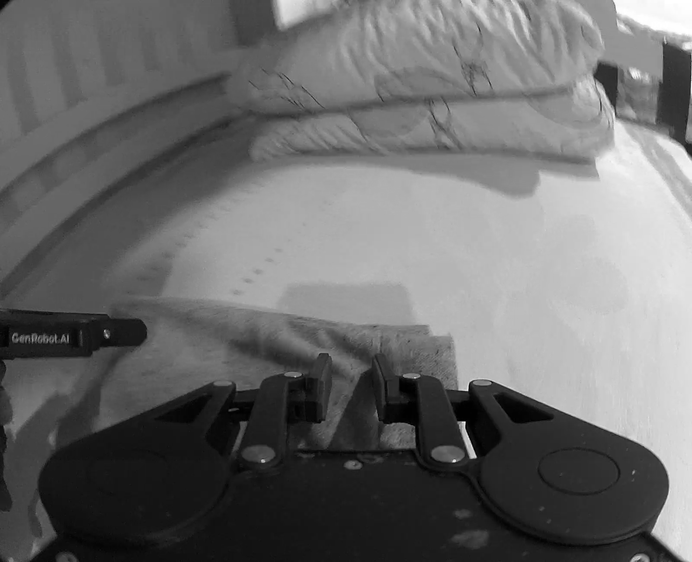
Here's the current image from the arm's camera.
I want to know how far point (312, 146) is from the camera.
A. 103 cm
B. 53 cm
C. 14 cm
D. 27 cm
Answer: B. 53 cm
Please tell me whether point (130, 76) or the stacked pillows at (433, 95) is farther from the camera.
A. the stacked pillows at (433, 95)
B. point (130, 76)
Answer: B. point (130, 76)
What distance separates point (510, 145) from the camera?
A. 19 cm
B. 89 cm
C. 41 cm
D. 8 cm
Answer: C. 41 cm
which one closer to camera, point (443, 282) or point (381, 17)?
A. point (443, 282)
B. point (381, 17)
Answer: A. point (443, 282)
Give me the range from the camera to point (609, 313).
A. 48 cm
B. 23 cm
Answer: B. 23 cm
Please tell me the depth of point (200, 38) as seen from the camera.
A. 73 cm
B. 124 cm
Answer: A. 73 cm
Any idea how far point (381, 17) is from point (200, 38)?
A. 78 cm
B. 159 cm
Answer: A. 78 cm
